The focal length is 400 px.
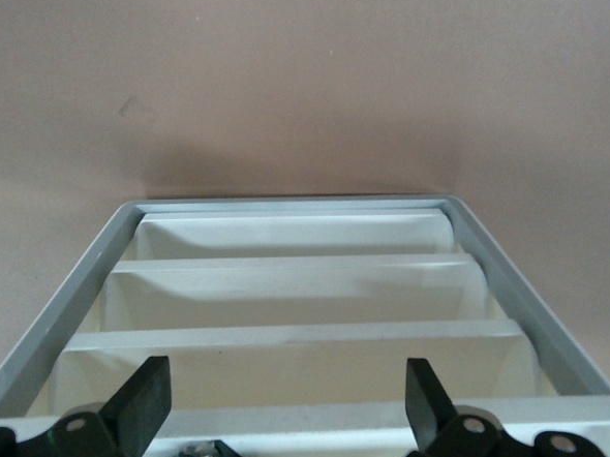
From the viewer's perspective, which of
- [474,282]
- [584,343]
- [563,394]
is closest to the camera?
[563,394]

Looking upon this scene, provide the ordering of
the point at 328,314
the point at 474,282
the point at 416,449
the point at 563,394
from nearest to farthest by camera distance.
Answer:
the point at 416,449, the point at 563,394, the point at 474,282, the point at 328,314

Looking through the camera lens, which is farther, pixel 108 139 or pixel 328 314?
pixel 108 139

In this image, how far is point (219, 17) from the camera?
0.272 meters

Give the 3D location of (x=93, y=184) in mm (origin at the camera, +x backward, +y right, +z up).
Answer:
(-337, -177, 37)

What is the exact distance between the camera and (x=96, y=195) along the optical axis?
0.343 meters

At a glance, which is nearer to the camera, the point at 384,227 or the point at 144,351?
the point at 144,351

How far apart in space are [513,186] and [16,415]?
0.369 m

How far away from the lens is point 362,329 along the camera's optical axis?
214 mm

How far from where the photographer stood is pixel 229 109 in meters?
0.305

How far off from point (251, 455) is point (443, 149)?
0.263m

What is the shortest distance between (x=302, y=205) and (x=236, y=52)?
4.94 inches

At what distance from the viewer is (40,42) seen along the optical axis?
0.280 metres

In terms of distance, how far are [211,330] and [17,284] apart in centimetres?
29.1

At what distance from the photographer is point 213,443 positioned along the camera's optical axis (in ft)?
0.504

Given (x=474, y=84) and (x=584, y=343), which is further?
(x=584, y=343)

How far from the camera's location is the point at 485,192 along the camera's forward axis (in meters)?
0.345

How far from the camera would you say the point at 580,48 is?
11.16 inches

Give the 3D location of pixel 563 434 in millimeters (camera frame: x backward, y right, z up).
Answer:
(-96, 64, -51)

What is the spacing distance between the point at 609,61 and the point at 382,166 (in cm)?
18.1

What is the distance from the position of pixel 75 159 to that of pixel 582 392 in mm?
367

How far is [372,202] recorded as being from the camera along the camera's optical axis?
33.4 cm

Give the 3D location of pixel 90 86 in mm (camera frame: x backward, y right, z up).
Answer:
(-295, -158, 104)
